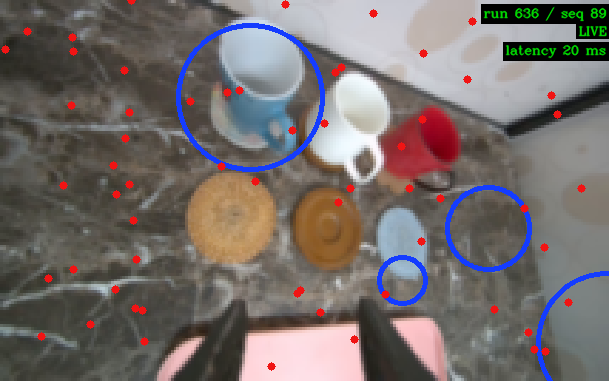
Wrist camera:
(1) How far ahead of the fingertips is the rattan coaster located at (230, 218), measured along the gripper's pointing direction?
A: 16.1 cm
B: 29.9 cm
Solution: A
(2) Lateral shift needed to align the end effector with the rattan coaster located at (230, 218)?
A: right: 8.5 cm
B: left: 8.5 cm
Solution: B
